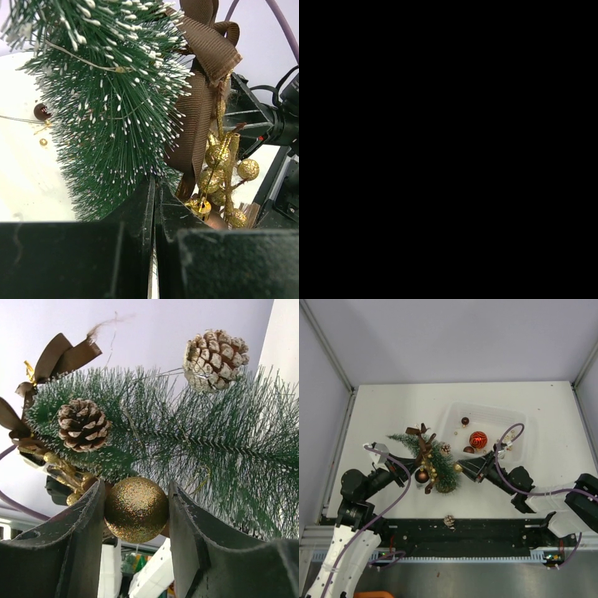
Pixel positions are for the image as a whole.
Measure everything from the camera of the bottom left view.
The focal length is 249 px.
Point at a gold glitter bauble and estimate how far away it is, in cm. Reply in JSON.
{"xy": [136, 511], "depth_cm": 12.1}
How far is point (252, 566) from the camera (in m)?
0.042
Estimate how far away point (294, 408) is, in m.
0.173
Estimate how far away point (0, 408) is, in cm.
22.0
